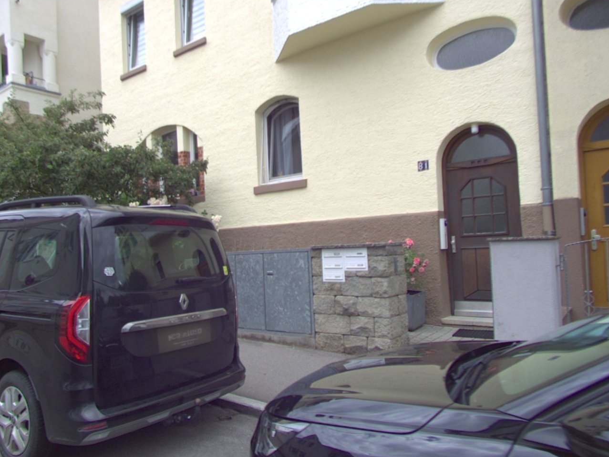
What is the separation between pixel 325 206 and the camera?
826 centimetres

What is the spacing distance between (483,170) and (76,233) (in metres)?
5.91

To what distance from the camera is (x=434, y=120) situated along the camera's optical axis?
7269mm

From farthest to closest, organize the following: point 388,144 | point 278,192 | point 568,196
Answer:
1. point 278,192
2. point 388,144
3. point 568,196

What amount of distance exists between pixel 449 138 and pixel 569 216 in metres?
1.88

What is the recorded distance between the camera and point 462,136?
734 cm

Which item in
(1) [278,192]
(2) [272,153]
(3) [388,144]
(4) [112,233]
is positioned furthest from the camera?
(2) [272,153]

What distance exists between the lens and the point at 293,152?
9.36 m

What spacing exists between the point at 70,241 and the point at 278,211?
19.7 feet

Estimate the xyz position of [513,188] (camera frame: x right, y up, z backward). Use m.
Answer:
(2.84, 0.54, -6.97)

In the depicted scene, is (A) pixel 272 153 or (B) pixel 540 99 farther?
(A) pixel 272 153

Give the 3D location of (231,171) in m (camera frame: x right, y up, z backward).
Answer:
(-1.48, 1.12, -9.45)

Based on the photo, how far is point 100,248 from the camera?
9.67 feet

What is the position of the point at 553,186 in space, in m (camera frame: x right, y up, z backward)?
(3.10, 0.51, -6.45)

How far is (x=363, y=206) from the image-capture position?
7.87 meters

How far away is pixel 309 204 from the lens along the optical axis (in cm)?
842

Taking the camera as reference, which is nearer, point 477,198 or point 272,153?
point 477,198

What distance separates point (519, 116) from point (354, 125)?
2.39 m

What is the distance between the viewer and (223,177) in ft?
31.3

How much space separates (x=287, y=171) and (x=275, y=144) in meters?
1.01

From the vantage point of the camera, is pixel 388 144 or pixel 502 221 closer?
pixel 502 221

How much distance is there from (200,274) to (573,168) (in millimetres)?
4865

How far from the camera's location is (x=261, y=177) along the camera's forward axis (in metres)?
9.11
